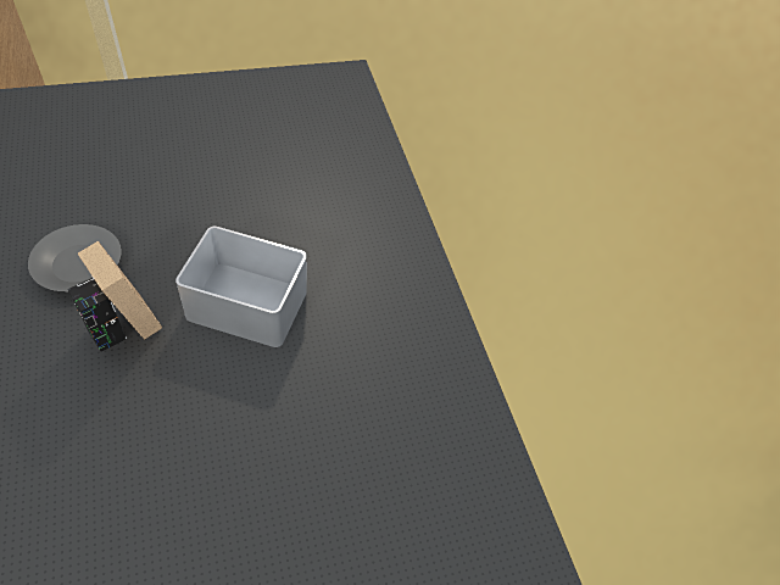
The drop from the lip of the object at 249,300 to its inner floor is 3.7 in.
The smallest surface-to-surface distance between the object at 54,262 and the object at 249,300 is 5.5 in.
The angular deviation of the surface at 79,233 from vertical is 60°.
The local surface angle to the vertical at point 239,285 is 90°.
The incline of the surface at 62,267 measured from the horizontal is 0°.
